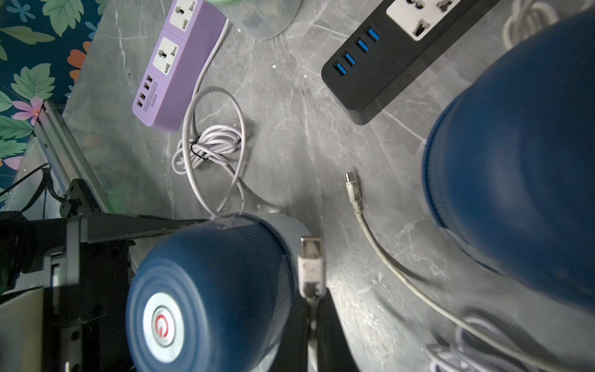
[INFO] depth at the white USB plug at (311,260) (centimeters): 7.8
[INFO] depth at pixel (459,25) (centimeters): 14.1
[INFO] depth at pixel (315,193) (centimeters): 19.6
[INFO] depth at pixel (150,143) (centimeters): 29.4
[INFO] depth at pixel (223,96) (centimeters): 24.6
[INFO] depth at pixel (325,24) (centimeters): 20.0
